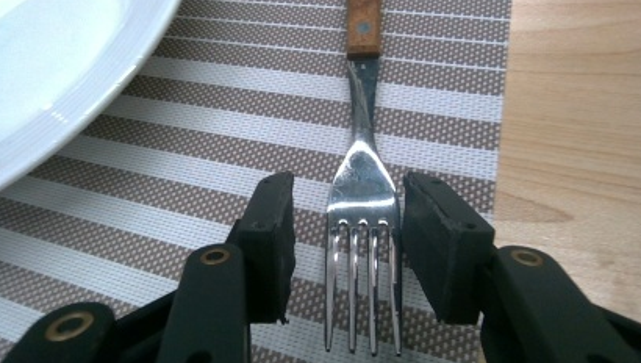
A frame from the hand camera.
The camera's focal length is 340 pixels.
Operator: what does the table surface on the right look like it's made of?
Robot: it looks like light-coloured wood.
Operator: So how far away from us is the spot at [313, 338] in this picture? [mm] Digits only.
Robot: 103
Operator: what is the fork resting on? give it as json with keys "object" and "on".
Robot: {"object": "fork", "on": "striped placemat"}
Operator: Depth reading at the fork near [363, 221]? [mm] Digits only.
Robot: 94
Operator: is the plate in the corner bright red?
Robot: no, the plate is white.
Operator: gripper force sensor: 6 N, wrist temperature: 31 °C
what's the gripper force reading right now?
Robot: the gripper force sensor reads 6 N.
